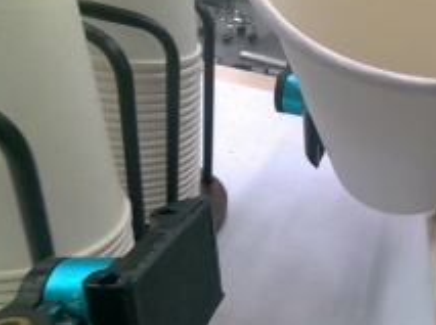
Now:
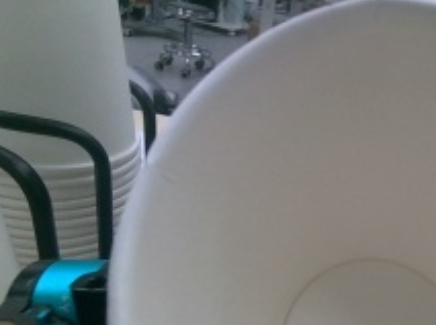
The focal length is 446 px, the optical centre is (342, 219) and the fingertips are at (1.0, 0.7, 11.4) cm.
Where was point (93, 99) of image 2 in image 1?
[166, 0]
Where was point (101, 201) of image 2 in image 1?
[171, 99]
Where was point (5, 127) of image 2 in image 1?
[97, 18]
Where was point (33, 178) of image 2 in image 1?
[120, 56]
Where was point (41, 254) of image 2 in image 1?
[126, 145]
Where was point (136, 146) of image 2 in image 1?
[197, 53]
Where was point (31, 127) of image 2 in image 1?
[119, 18]
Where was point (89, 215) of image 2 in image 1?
[161, 111]
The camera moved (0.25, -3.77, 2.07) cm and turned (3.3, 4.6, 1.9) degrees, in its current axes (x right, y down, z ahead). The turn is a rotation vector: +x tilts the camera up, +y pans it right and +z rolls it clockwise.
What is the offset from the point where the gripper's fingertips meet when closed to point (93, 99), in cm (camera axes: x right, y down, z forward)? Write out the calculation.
Match in image 1: (166, 0)
Lens distortion: small
With the camera's turn undone = (166, 0) rotated by (-3.3, -4.6, -1.9) degrees = (122, 30)
Parallax in y = 30 − 99 = -69 px
Pixels from centre = 30 − 219 = -189 px
Depth = (focal length × move down − pixels from centre × move ahead) / parallax = (446 × (-3.77) − (-189) × 2.07) / (-69) = (-1681.42 − (-391.23)) / (-69) = -1290.19 / (-69) = 18.7 cm
Right of the camera = (x − centre x) × depth / focal length = (93 − 342) × 18.7 / 446 = -10.4 cm
Down from the camera = (y − centre y) × depth / focal length = (99 − 219) × 18.7 / 446 = -5.0 cm
From the fingertips = (right, down, depth) − fingertips = (-10.4, -5.0, 18.7) − (1.0, 0.7, 11.4) = (-11.4, -5.7, 7.3) cm
Would the fingertips close on that exact spot? no
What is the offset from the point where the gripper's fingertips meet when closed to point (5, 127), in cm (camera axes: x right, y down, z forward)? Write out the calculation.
Match in image 1: (97, 18)
Lens distortion: small
With the camera's turn undone = (97, 18) rotated by (-3.3, -4.6, -1.9) degrees = (48, 48)
Parallax in y = 48 − 127 = -79 px
Pixels from centre = 48 − 219 = -171 px
Depth = (focal length × move down − pixels from centre × move ahead) / parallax = (446 × (-3.77) − (-171) × 2.07) / (-79) = (-1681.42 − (-353.97)) / (-79) = -1327.45 / (-79) = 16.8 cm
Right of the camera ≈ -12.9 cm
Down from the camera ≈ -3.5 cm
From the fingertips = (right, down, depth) − fingertips = (-12.9, -3.5, 16.8) − (1.0, 0.7, 11.4) = (-13.9, -4.2, 5.4) cm
Would the fingertips close on that exact spot? no
